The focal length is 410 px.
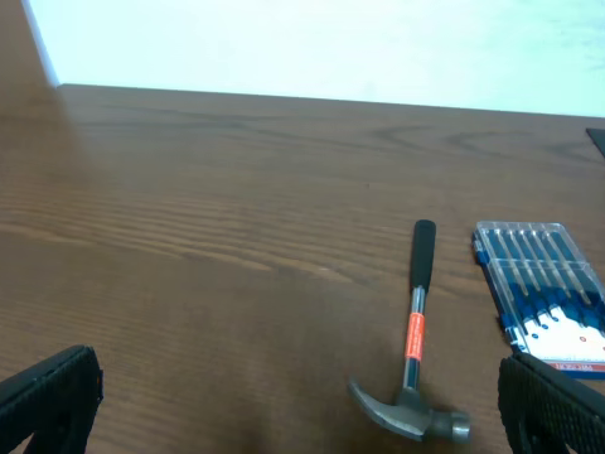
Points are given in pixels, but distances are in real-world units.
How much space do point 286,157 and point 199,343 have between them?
25.5 cm

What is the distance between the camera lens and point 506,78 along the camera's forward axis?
520 millimetres

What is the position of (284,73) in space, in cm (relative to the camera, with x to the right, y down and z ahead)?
(-2.7, -22.0, 58.9)

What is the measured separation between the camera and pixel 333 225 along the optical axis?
362 millimetres

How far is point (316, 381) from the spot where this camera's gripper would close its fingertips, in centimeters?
15.8

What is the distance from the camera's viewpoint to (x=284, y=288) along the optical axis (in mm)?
304

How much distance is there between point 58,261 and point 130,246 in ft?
0.19

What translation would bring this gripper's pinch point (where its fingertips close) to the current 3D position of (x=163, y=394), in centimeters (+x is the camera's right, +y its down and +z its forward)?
(-8.0, 6.4, 14.2)

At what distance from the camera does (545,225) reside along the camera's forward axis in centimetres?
32.8

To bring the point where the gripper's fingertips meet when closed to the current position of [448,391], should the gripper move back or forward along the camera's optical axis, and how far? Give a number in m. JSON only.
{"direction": "forward", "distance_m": 0.140}

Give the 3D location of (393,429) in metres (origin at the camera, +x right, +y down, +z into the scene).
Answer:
(0.047, 0.105, 0.211)

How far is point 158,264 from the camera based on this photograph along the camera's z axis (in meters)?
0.33

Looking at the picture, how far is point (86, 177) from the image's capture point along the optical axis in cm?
44.1

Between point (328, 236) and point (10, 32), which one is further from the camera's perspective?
point (10, 32)

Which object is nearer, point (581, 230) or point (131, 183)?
point (581, 230)

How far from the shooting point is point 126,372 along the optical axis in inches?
9.82

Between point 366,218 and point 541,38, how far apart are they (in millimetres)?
335

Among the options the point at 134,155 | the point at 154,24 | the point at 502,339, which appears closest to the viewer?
the point at 502,339

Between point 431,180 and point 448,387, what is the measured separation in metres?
0.23

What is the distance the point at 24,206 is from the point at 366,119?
40.0cm

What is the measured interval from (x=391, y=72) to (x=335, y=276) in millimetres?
356

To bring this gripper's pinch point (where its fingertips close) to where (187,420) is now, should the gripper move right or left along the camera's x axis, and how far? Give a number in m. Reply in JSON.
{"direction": "left", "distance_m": 0.063}

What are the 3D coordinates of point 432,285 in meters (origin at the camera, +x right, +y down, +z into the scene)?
(0.096, 0.043, 0.301)

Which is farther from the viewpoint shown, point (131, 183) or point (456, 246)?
point (131, 183)

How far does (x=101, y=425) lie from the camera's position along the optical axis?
0.732 feet

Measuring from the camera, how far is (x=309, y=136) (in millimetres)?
500

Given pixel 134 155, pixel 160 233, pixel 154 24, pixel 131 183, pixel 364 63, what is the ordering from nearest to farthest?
1. pixel 160 233
2. pixel 131 183
3. pixel 134 155
4. pixel 364 63
5. pixel 154 24
